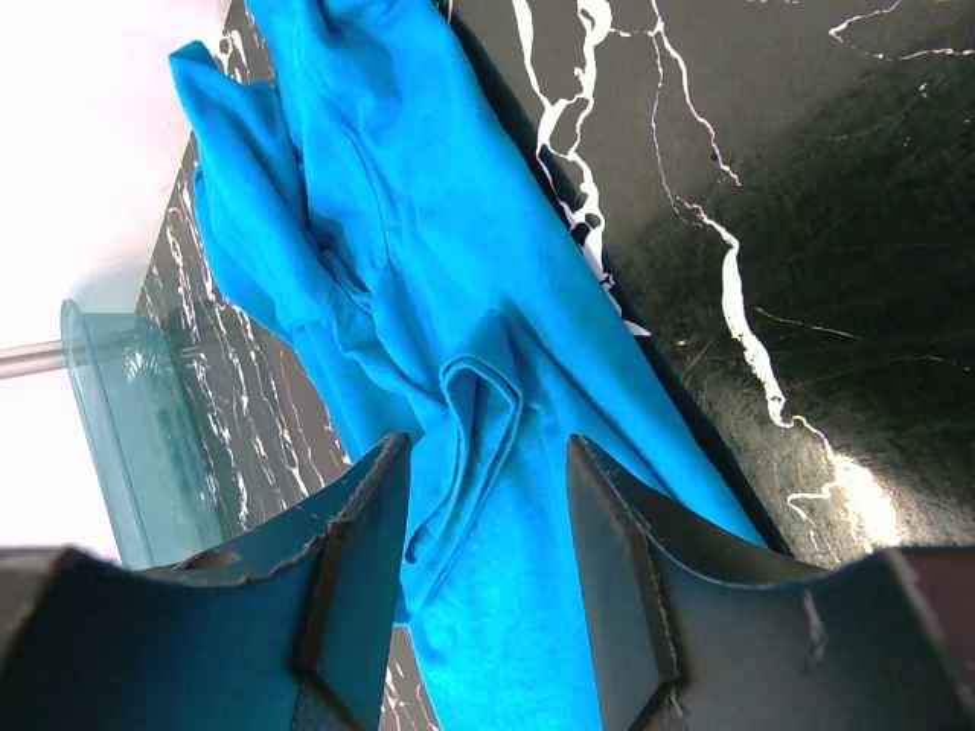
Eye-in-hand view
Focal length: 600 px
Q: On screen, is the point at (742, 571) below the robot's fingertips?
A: yes
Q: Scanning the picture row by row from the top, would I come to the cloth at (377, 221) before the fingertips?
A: yes
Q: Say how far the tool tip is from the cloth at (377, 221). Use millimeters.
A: 149 millimeters
